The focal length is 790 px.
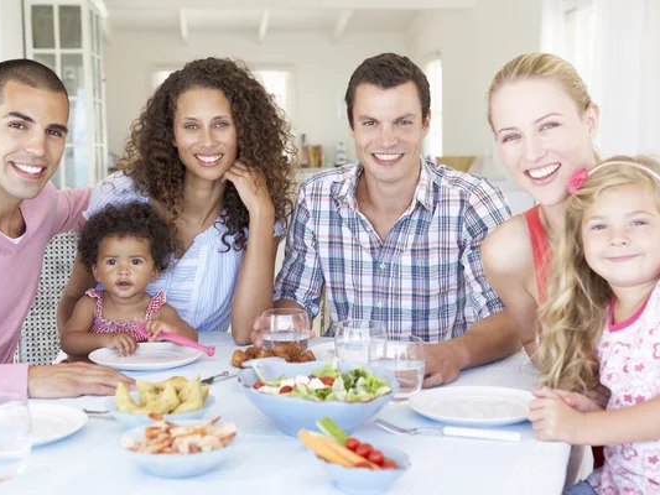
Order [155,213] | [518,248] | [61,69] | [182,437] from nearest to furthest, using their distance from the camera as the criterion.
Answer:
[182,437] → [518,248] → [155,213] → [61,69]

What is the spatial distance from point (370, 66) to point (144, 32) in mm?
9824

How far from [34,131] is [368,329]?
39.9 inches

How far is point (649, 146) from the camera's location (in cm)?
431

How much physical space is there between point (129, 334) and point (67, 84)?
197 inches

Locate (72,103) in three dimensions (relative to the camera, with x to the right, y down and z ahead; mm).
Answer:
(-2087, -1169, 6387)

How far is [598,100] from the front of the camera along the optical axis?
15.6ft

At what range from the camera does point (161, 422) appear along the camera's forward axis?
1.14 meters

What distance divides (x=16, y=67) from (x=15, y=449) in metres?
1.17

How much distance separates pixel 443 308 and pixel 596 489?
84 centimetres

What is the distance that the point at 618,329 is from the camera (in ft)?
4.87

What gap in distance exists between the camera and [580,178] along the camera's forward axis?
154 cm

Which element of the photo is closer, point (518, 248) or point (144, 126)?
point (518, 248)

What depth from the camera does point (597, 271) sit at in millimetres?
1489

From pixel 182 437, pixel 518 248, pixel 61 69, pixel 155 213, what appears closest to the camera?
pixel 182 437

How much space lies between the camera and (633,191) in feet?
4.80

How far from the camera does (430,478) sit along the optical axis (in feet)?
3.60

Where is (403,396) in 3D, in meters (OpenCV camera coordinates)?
(0.13, 0.26, 1.40)

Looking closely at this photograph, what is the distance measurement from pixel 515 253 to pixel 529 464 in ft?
2.40

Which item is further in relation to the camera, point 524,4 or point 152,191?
point 524,4

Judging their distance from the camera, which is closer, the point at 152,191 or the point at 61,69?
the point at 152,191

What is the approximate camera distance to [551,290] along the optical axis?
5.36ft

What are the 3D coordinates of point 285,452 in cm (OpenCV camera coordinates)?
(-7, 31, 119)
